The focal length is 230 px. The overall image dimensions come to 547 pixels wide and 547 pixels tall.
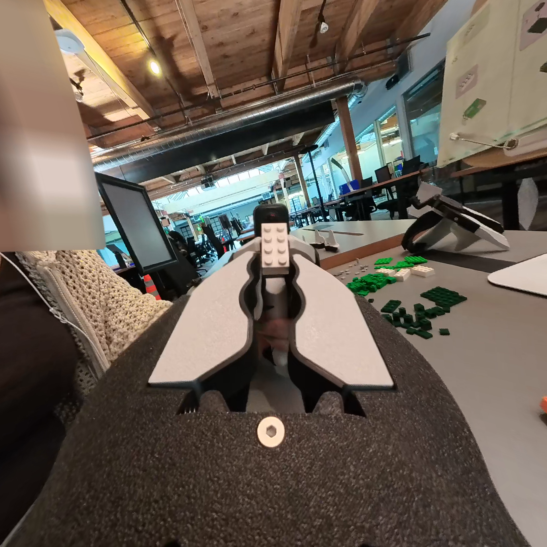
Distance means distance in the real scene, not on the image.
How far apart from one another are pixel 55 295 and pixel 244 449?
0.350m

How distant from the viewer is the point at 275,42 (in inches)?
145.86

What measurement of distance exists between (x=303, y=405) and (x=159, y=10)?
4.214 meters

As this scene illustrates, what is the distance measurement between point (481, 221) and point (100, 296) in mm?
702

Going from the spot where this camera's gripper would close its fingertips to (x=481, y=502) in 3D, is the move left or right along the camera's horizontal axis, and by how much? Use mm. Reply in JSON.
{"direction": "right", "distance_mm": 39}

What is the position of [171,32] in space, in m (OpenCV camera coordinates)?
(-1.323, -3.130, 2.982)

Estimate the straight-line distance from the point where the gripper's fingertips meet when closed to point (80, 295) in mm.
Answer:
323

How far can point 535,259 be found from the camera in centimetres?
32.5

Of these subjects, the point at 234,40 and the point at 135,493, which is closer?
the point at 135,493

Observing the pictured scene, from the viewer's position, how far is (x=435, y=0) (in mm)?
3541

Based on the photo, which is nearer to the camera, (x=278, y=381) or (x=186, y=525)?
(x=186, y=525)

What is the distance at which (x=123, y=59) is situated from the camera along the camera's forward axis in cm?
313.6

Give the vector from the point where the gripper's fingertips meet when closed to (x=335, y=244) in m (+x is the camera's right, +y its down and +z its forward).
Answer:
(0.171, -0.070, 0.490)

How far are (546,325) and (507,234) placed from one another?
0.346 m

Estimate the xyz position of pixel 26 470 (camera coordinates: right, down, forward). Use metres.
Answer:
(-0.243, 0.194, 0.226)

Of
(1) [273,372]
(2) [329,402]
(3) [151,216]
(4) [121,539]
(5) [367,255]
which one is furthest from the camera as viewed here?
(3) [151,216]

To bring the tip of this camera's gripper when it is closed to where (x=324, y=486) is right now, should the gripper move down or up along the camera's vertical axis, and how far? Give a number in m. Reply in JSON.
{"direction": "down", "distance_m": 0.049}

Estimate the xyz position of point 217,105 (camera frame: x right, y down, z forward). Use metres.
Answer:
(-1.080, -3.218, 4.404)

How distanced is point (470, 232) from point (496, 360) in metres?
0.313

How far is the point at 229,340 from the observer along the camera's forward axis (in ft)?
0.245

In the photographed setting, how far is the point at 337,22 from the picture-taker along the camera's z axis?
12.157 feet

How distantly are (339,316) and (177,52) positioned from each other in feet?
15.639

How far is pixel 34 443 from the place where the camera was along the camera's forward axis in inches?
9.73

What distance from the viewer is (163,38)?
3.026 meters

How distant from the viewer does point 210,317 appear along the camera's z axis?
83 mm

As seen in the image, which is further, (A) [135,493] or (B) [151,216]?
(B) [151,216]

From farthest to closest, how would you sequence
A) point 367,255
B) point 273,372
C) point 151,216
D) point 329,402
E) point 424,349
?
point 151,216
point 367,255
point 273,372
point 424,349
point 329,402
